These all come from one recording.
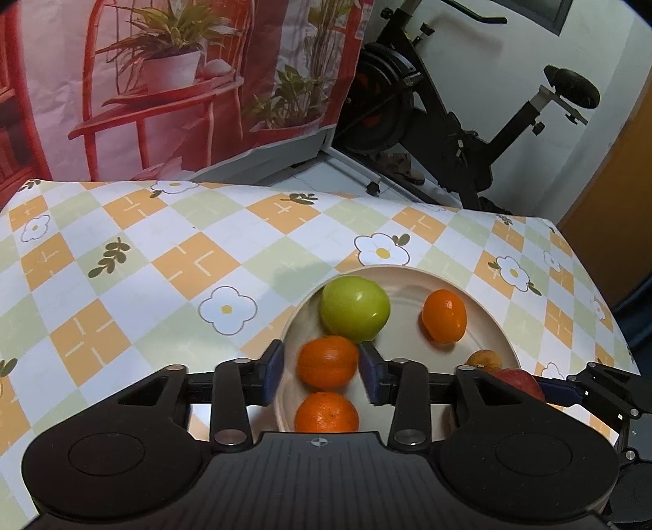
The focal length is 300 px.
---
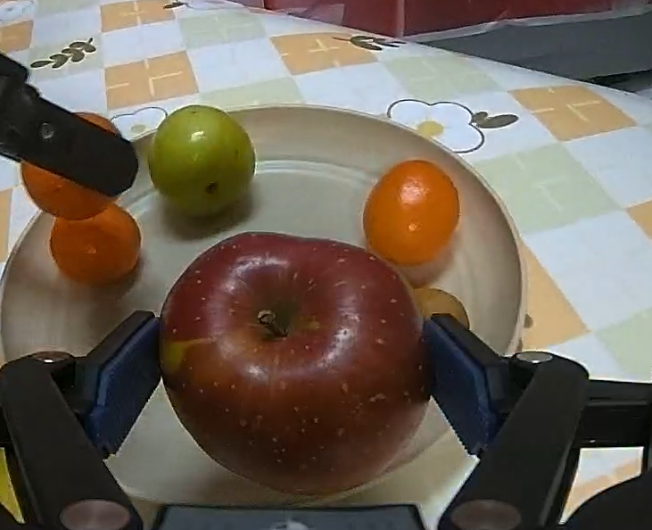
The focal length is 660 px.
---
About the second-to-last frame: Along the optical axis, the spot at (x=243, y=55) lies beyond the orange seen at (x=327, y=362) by forty-three centimetres.
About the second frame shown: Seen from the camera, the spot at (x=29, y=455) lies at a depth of seven centimetres.
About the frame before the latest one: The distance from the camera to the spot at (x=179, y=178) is seventy-three centimetres.
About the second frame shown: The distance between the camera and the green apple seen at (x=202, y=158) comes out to twenty-seven centimetres.
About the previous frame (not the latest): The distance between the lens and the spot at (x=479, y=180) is one hundred two centimetres.
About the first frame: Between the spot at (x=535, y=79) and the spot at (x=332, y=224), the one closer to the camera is the spot at (x=332, y=224).
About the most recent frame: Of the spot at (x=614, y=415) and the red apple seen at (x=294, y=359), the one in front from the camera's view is the spot at (x=614, y=415).
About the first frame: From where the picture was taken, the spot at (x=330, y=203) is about thirty-three centimetres away.
